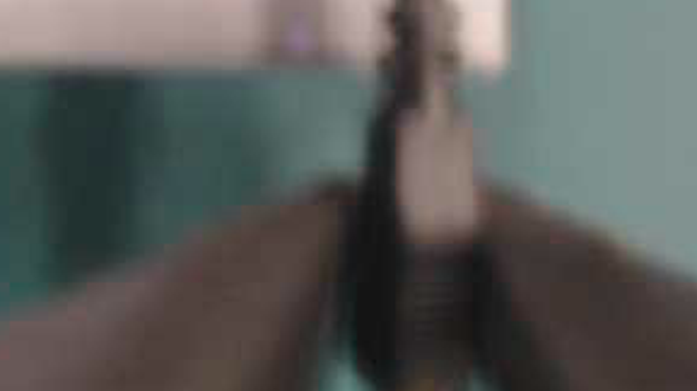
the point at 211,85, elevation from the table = 0cm
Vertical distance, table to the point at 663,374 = 12cm
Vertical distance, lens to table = 19cm
